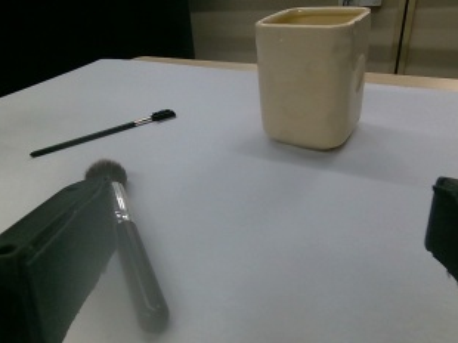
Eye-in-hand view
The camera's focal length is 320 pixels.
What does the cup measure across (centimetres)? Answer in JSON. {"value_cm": 8.8}
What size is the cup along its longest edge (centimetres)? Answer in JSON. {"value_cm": 13.4}
